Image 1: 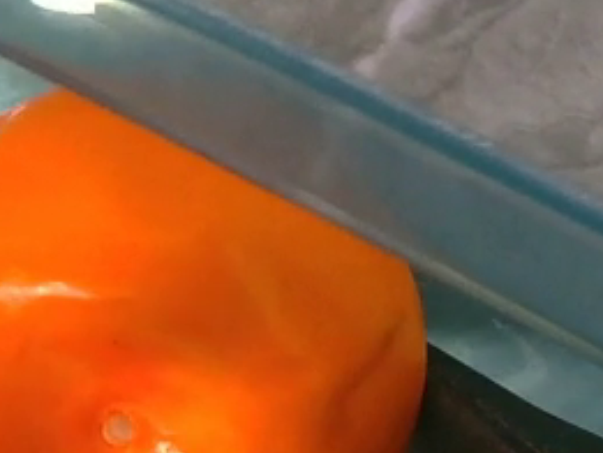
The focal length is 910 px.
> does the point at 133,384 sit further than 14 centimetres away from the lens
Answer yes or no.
no
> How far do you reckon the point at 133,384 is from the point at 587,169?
approximately 8.0 centimetres
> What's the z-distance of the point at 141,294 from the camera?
approximately 9.9 centimetres
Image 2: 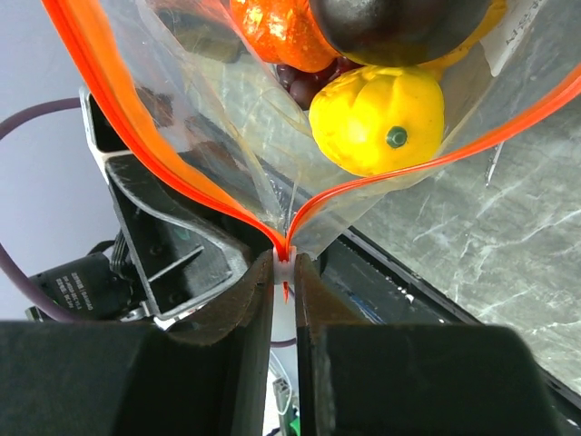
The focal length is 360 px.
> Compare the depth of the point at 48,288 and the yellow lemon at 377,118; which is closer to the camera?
the yellow lemon at 377,118
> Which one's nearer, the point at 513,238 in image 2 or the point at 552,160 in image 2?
the point at 552,160 in image 2
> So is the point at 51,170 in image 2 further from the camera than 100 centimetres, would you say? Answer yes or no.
no
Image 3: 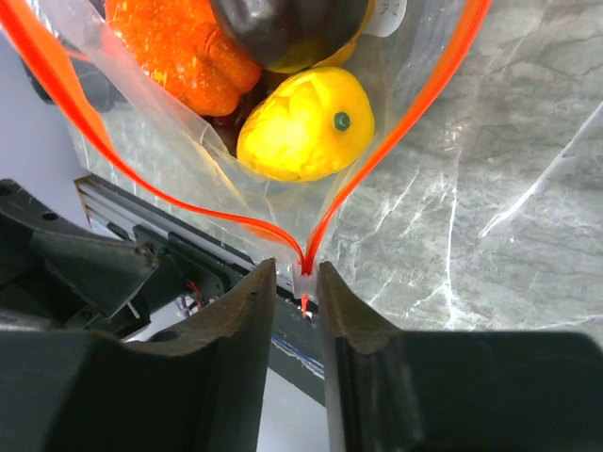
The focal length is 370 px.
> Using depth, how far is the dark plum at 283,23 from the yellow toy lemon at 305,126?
approximately 4.1 centimetres
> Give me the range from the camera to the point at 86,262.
approximately 19.2 centimetres
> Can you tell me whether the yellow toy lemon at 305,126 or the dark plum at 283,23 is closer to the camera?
the dark plum
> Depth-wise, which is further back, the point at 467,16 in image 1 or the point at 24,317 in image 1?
the point at 467,16 in image 1
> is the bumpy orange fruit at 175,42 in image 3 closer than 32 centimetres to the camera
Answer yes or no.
yes
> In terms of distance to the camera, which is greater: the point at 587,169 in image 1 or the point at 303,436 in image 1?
the point at 587,169 in image 1
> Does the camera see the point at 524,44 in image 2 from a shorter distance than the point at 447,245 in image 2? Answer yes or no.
yes
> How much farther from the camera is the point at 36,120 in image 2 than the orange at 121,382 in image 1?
40.2 centimetres
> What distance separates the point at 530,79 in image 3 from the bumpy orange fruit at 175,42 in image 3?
approximately 16.1 centimetres
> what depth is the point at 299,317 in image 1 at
approximately 10.7 centimetres
